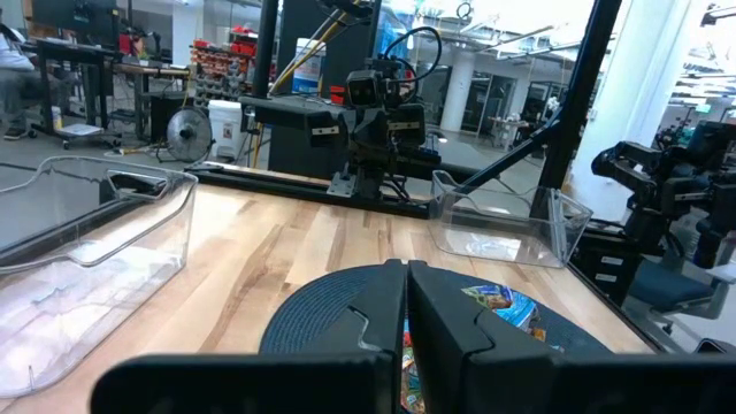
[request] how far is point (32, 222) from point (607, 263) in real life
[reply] 38.8 inches
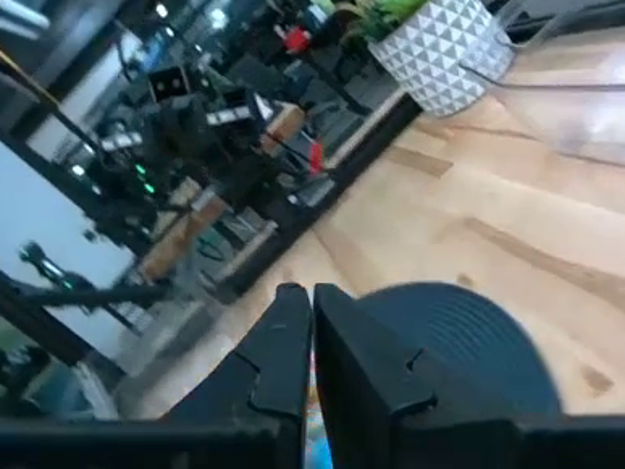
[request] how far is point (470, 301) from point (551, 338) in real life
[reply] 3.0 inches
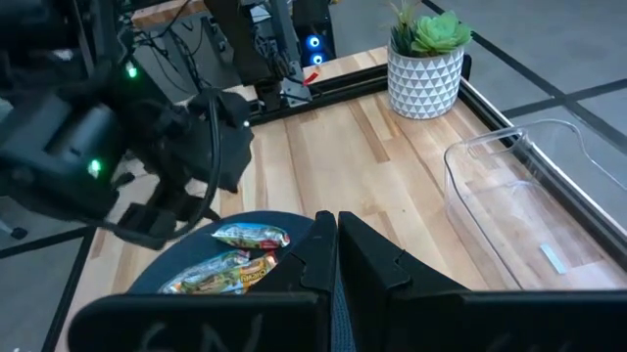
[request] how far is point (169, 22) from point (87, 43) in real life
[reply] 58.9 inches
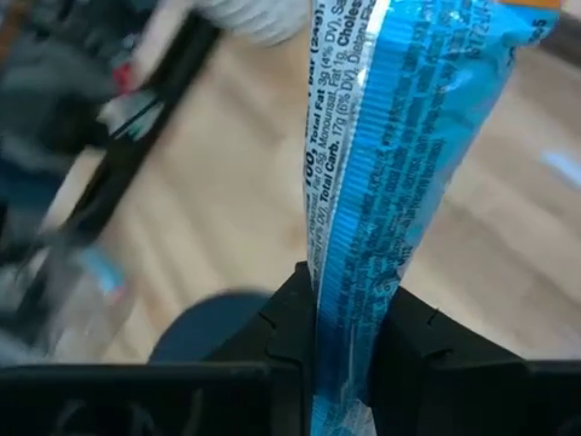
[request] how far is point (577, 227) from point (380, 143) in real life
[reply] 10.5 inches
